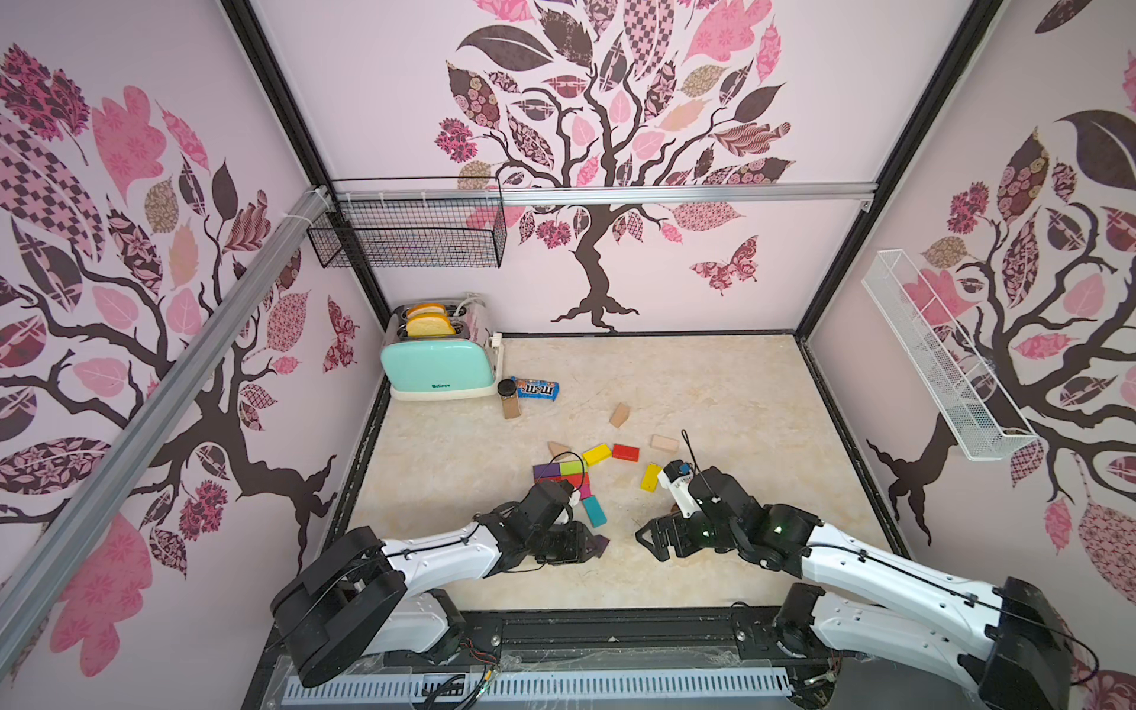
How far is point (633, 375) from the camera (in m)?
1.149
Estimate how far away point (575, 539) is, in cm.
74.6
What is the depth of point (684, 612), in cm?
79.1
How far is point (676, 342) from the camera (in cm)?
122.1
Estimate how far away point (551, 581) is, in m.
0.823
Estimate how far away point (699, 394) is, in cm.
110.2
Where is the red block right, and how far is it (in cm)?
(621, 452), 98.5 cm
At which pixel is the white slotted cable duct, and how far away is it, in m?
(771, 678), 0.716 m
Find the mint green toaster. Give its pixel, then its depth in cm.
(436, 348), 97.6 cm
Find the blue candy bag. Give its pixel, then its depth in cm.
(530, 388), 110.0 cm
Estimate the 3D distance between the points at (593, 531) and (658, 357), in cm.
51.2
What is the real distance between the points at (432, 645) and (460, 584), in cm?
19.8
